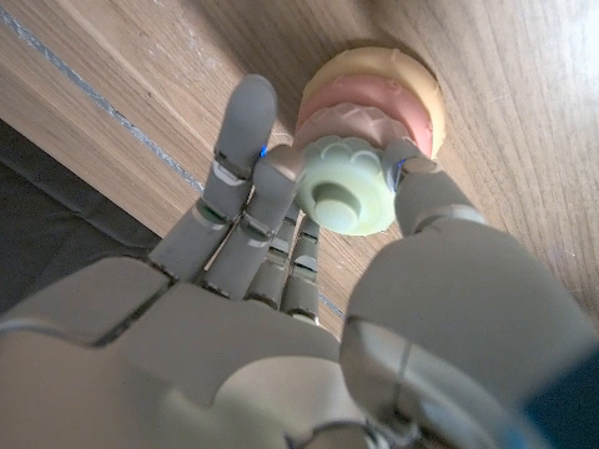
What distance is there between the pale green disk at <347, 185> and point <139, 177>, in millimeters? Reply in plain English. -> The vector from the pale green disk at <347, 185> to point <139, 177> has a length of 356 millimetres.
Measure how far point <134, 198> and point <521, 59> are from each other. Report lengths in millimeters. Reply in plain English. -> Point <521, 59> lies at a distance from point <134, 198> of about 485 millimetres.
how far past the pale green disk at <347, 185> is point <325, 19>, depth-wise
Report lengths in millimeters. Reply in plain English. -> Depth-wise, point <325, 19> exceeds the pale green disk at <347, 185> by 23 millimetres.
